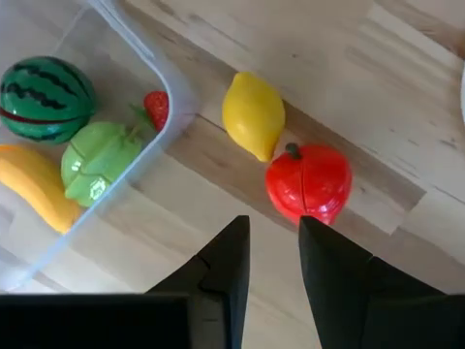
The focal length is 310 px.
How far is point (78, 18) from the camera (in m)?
0.250
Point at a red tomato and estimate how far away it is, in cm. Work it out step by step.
Location: (310, 173)
Opposite edges: (266, 182), (351, 187)
Size in pixels = √((351 − 266)² + (187 − 182)²) = 85 px
True size ≈ 5.7 cm
Distance from the camera = focal length × true size ÷ size in pixels = 310 × 5.7 ÷ 85 = 20.8 cm
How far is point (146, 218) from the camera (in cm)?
28.0
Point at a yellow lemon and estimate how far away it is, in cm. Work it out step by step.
Location: (254, 112)
Opposite edges: (239, 144), (269, 84)
Size in pixels = √((269 − 239)² + (144 − 84)²) = 67 px
True size ≈ 4.5 cm
Distance from the camera = focal length × true size ÷ size in pixels = 310 × 4.5 ÷ 67 = 20.8 cm
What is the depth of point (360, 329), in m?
0.063
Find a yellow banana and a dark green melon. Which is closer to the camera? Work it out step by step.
Yellow banana: pixel (15, 165), depth ≈ 25.1 cm
Dark green melon: pixel (46, 103), depth ≈ 21.1 cm
Depths: 21.1 < 25.1
Closer: dark green melon
